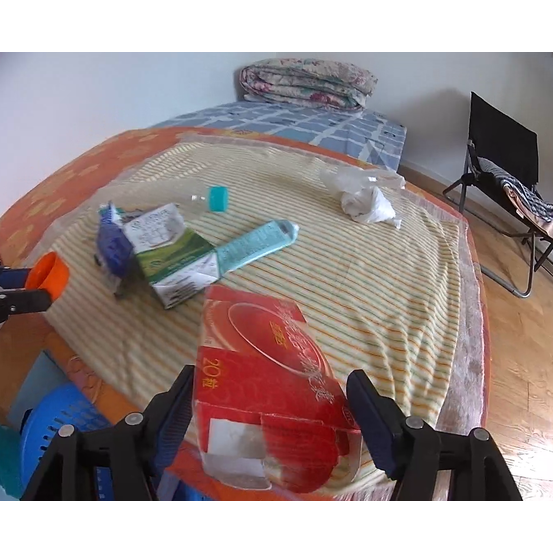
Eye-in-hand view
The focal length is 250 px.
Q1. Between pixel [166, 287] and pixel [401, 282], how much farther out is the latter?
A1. Depth difference is 7.1 cm.

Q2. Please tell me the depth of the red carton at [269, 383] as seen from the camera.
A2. Approximately 9.9 cm.

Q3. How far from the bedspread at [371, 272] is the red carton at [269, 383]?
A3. approx 21.1 cm

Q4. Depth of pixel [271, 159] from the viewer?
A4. It's roughly 44.6 cm from the lens.

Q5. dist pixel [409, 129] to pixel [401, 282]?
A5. They're about 165.0 cm apart.

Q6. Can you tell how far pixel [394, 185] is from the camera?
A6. It's roughly 27.3 cm from the lens.

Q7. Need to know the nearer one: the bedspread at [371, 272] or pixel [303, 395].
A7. That would be pixel [303, 395].

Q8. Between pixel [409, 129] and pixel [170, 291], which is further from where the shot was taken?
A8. Looks like pixel [409, 129].

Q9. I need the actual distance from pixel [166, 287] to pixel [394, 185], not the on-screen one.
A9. 27.6 cm

